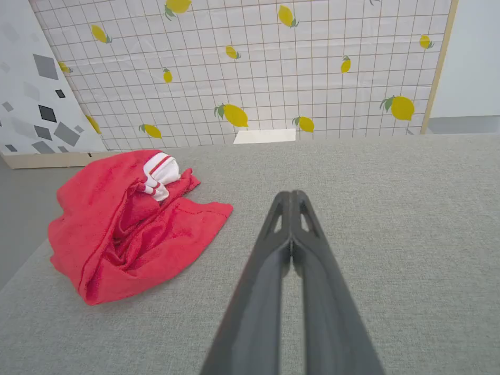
1. I'd like to know the width of the garment near column 132, row 231.
0.182 m.
